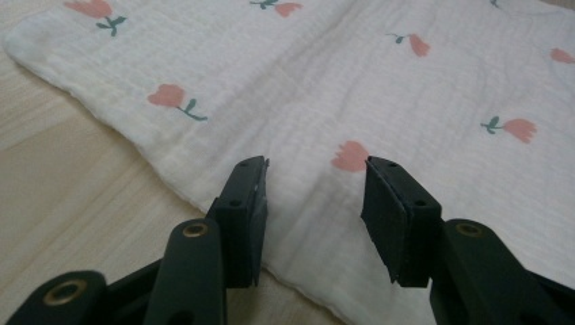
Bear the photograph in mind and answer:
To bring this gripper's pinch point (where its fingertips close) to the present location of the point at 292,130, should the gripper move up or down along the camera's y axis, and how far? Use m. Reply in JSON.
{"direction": "up", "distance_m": 0.022}

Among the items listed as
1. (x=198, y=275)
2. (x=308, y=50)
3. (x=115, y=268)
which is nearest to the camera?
(x=198, y=275)

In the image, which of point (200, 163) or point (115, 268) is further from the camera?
point (200, 163)

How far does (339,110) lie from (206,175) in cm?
7.2

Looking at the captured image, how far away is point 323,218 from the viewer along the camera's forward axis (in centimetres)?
10.8

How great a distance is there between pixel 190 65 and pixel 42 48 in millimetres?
66

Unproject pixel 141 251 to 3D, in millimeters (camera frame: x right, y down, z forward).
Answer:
(-50, 30, 100)

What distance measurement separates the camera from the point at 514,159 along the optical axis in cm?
14.8

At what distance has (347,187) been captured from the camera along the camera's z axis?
0.360 ft

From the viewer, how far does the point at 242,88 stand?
0.465ft

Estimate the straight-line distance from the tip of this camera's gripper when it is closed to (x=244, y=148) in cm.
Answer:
3.3

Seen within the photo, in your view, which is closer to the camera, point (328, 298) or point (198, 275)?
point (198, 275)

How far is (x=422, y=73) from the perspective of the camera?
0.560ft

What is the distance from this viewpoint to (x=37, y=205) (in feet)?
0.33

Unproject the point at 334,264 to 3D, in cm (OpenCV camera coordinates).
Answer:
(1.6, 3.5, 10.0)

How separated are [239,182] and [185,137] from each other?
0.179ft

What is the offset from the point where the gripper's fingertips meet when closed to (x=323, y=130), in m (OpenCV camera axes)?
(0.007, -0.022, 0.024)

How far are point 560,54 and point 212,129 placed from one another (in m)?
0.24

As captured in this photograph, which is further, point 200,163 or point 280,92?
point 280,92

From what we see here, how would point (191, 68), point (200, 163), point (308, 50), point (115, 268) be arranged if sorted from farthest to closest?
1. point (308, 50)
2. point (191, 68)
3. point (200, 163)
4. point (115, 268)

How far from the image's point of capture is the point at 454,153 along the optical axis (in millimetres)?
144

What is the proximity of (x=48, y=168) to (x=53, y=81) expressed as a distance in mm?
43

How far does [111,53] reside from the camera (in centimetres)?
13.9

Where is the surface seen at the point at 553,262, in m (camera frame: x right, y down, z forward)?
(0.094, 0.035, 0.103)

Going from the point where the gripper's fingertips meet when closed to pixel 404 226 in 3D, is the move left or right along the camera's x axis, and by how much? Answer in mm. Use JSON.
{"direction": "right", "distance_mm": 18}

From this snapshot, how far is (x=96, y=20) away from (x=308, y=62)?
11.0cm

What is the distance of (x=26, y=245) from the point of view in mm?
95
